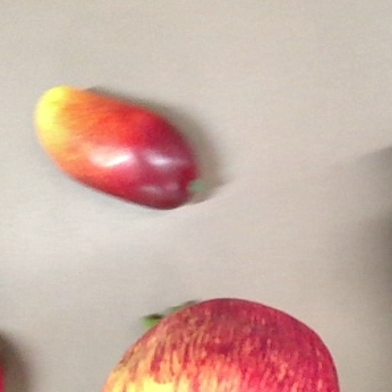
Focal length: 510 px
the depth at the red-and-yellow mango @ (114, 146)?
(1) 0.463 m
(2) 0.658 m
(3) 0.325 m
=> (3)
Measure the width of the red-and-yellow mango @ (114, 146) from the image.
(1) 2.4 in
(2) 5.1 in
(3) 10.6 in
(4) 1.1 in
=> (1)
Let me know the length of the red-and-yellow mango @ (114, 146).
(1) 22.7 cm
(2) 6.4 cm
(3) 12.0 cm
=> (3)
